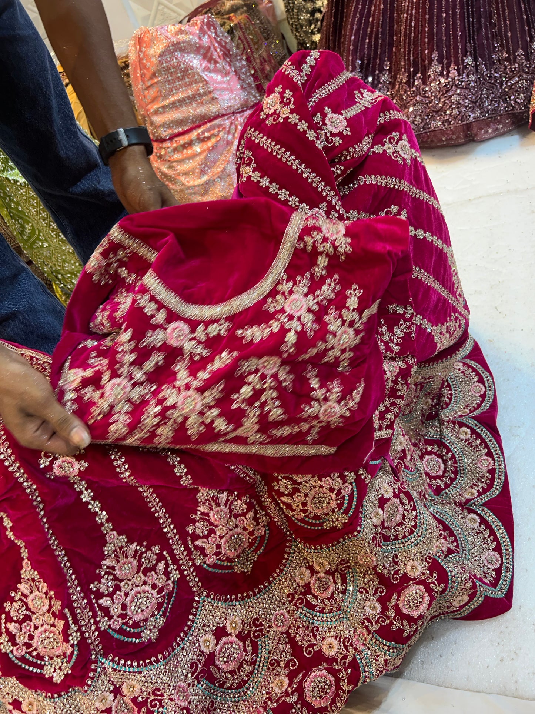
Operator: What width must the gripper clear to close on the black wristwatch at pixel (x=123, y=141)? In mm, please. Roughly is fine. Answer in JSON.
Robot: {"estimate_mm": 24}
